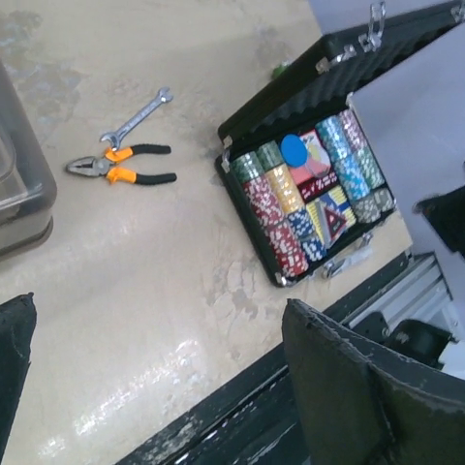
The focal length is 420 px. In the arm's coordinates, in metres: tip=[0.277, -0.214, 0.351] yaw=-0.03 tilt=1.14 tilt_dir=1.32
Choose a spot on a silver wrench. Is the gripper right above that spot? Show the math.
Silver wrench: pixel (113, 138)
Spot straight below the gripper: (34, 329)
Gap right in the picture: about 0.074 m
Gap up in the picture: about 0.236 m
Picture right, in the arm's axes = (cos(yaw), sin(yaw)) = (cos(-0.03), sin(-0.03)) = (1.000, -0.030)
Picture up, in the arm's axes = (-sin(yaw), cos(yaw)) = (0.030, 1.000)
Move = gap right * picture right + gap up * picture up = 0.074 * (1.000, -0.030) + 0.236 * (0.030, 1.000) = (0.081, 0.234) m
Goal = tip + move = (0.277, -0.214) + (0.081, 0.234) = (0.358, 0.020) m
Distance to move = sqrt(0.081^2 + 0.234^2) = 0.248 m
Lined up (within 0.02 m)? 0.248 >= 0.02, so no
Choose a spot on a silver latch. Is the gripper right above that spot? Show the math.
Silver latch: pixel (370, 39)
Spot straight below the gripper: (34, 329)
Gap right in the picture: about 0.249 m
Gap up in the picture: about 0.266 m
Picture right, in the arm's axes = (cos(yaw), sin(yaw)) = (cos(-0.03), sin(-0.03)) = (1.000, -0.030)
Picture up, in the arm's axes = (-sin(yaw), cos(yaw)) = (0.030, 1.000)
Move = gap right * picture right + gap up * picture up = 0.249 * (1.000, -0.030) + 0.266 * (0.030, 1.000) = (0.257, 0.259) m
Goal = tip + move = (0.277, -0.214) + (0.257, 0.259) = (0.534, 0.045) m
Distance to move = sqrt(0.257^2 + 0.259^2) = 0.365 m
Lined up (within 0.02 m)? 0.365 >= 0.02, so no
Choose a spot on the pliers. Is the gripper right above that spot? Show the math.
Pliers: pixel (94, 167)
Spot straight below the gripper: (34, 329)
Gap right in the picture: about 0.050 m
Gap up in the picture: about 0.190 m
Picture right, in the arm's axes = (cos(yaw), sin(yaw)) = (cos(-0.03), sin(-0.03)) = (1.000, -0.030)
Picture up, in the arm's axes = (-sin(yaw), cos(yaw)) = (0.030, 1.000)
Move = gap right * picture right + gap up * picture up = 0.050 * (1.000, -0.030) + 0.190 * (0.030, 1.000) = (0.056, 0.189) m
Goal = tip + move = (0.277, -0.214) + (0.056, 0.189) = (0.333, -0.025) m
Distance to move = sqrt(0.056^2 + 0.189^2) = 0.197 m
Lined up (within 0.02 m)? 0.197 >= 0.02, so no
